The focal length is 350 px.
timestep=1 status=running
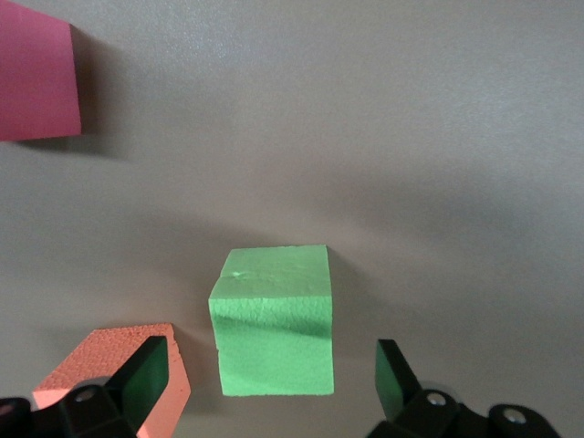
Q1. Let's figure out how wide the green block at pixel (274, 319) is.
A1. 2.3 inches.

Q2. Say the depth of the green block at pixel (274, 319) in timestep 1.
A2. 6.8 inches.

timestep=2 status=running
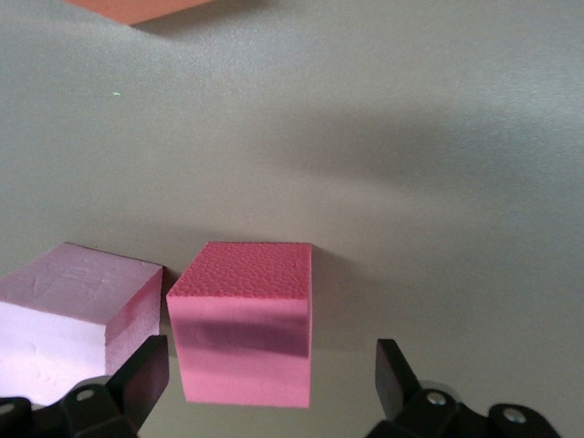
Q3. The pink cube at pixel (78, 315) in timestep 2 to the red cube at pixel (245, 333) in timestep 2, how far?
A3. 3.1 inches.

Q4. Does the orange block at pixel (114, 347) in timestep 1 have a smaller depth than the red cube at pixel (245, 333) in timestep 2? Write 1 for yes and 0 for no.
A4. 0

